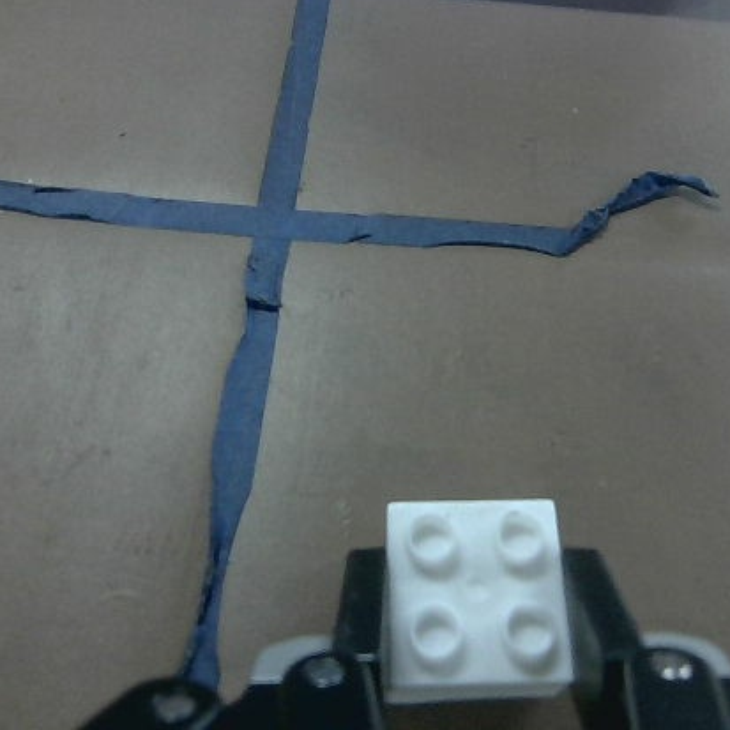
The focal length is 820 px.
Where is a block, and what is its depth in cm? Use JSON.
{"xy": [474, 610], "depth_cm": 13.1}
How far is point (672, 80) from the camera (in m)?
0.256
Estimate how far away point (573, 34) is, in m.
0.265
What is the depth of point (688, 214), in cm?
22.6
